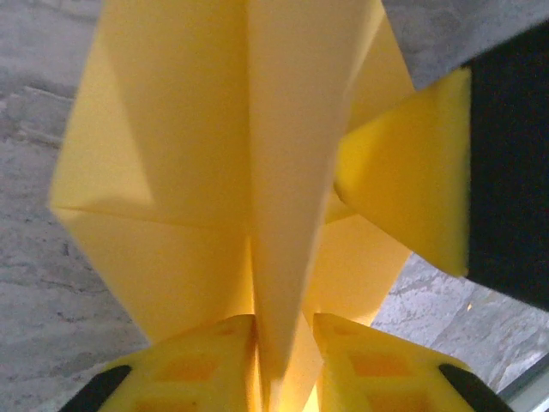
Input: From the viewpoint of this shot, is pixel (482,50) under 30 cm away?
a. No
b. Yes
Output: b
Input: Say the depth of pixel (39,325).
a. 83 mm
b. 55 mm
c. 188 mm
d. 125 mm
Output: a
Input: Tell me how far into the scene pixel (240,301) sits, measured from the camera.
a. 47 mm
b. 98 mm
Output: b
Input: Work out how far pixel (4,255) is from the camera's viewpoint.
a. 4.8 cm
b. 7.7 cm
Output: b
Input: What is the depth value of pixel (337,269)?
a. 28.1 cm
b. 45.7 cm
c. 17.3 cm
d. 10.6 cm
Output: d
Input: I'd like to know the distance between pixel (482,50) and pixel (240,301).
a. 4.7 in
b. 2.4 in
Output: a
